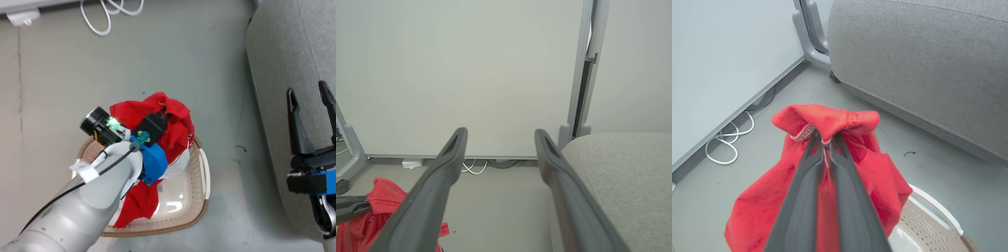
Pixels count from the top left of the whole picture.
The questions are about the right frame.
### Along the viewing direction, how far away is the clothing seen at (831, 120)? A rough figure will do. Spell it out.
Eight centimetres

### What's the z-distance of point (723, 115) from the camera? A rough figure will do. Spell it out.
Fifty-three centimetres

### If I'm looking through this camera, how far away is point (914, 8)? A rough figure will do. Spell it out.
Twenty-seven centimetres

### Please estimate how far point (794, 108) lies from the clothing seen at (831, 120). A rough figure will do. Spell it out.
Two centimetres

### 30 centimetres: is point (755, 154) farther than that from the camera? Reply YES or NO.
YES

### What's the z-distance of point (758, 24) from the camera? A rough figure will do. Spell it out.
Forty-eight centimetres

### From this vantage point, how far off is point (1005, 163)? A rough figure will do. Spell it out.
Thirty-four centimetres

